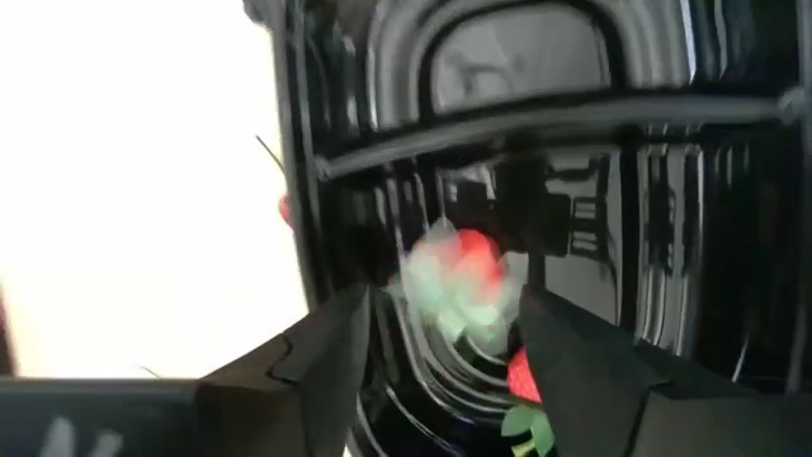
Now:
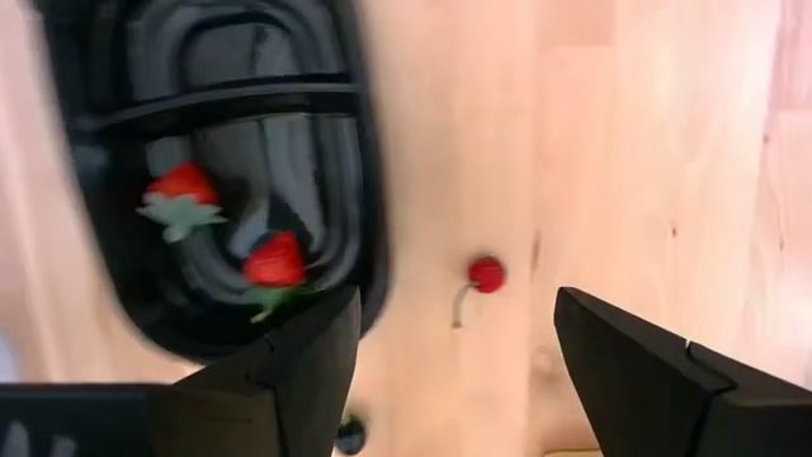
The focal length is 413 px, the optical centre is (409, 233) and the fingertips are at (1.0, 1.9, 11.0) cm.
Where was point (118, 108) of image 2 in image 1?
[349, 150]
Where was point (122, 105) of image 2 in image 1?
[354, 144]
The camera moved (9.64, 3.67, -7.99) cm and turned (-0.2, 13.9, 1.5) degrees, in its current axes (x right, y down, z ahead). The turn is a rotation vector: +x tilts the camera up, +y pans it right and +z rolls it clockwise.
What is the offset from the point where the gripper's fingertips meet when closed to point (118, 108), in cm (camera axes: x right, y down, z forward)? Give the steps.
Match in image 1: (349, 150)
Lens distortion: small
With the camera's turn undone = (349, 150) rotated by (0.2, -13.9, -1.5) degrees = (238, 146)
Parallax in x = 238 - 118 = 120 px
Pixels from centre = 238 - 409 = -171 px
Depth = (focal length × move right - pixels from centre × move ahead) / parallax = (413 × 9.64 - (-171) × (-7.99)) / 120 = (3981.32 - 1366.29) / 120 = 2615.03 / 120 = 21.8 cm
Right of the camera ≈ -15.6 cm
Down from the camera ≈ -6.7 cm
Offset = (right, down, depth) - fingertips = (-15.6, -6.7, 21.8) - (1.0, 1.9, 11.0) = (-16.6, -8.6, 10.8) cm
If I closed now, would that point be between the fingertips? no
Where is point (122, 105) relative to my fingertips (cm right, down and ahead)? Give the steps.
Match in image 1: (354, 144)
Lens distortion: small
With the camera's turn undone = (354, 144) rotated by (0.2, -13.9, -1.5) degrees = (244, 139)
Parallax in x = 244 - 122 = 122 px
Pixels from centre = 244 - 409 = -165 px
Depth = (focal length × move right - pixels from centre × move ahead) / parallax = (413 × 9.64 - (-165) × (-7.99)) / 122 = (3981.32 - 1318.35) / 122 = 2662.97 / 122 = 21.8 cm
Right of the camera ≈ -15.4 cm
Down from the camera ≈ -6.8 cm
Offset = (right, down, depth) - fingertips = (-15.4, -6.8, 21.8) - (1.0, 1.9, 11.0) = (-16.4, -8.7, 10.8) cm
If I closed now, would that point be between the fingertips? no
